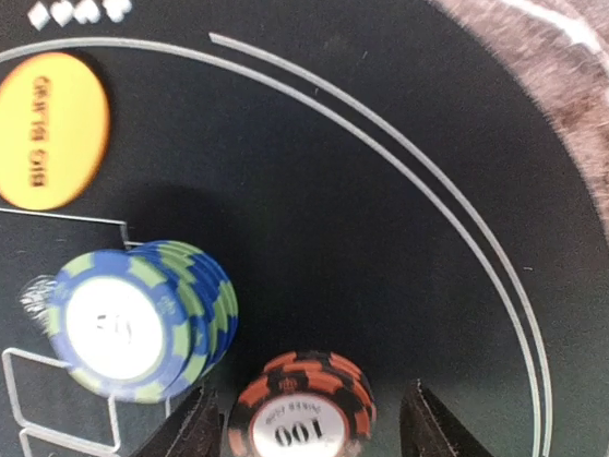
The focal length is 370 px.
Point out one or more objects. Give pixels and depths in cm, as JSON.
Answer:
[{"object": "orange disc", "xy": [45, 129], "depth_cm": 9.3}]

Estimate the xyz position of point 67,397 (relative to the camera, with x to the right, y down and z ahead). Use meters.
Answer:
(-0.083, 0.060, 0.104)

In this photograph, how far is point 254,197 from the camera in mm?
102

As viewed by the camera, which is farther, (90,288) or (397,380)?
(397,380)

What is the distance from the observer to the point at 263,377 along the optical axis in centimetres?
9.6

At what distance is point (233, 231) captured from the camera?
0.10 m

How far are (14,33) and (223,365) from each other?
136mm

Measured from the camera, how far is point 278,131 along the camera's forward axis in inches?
3.98

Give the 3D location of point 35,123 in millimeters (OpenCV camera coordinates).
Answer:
(-84, -32, 93)

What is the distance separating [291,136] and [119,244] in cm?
5.9

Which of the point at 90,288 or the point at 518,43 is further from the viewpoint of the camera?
the point at 518,43

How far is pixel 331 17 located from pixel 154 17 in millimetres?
54

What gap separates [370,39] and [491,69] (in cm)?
4.1

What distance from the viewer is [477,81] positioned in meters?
0.10

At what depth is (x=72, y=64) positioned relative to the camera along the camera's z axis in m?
0.09

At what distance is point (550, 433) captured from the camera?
4.57 inches

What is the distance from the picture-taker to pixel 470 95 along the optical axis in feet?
0.34
